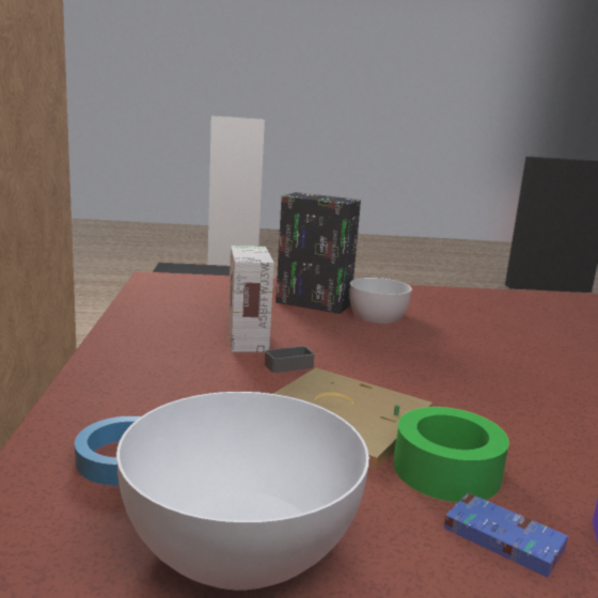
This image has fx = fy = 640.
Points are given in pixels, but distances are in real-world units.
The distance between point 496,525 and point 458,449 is 14.7 centimetres.
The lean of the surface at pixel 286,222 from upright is 0 deg.
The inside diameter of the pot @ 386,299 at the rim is 10.9 centimetres.
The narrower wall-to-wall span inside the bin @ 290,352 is 3.1 centimetres.
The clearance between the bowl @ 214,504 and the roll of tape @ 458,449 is 9.4 centimetres.
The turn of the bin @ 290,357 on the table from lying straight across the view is 25 deg.
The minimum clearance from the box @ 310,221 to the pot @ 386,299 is 0.7 centimetres.
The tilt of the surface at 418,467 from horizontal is 90 deg.
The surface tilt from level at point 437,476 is 90 deg.
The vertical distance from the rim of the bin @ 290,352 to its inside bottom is 1.9 centimetres.
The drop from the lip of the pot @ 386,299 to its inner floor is 5.3 centimetres.
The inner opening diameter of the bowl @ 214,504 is 20.3 centimetres.
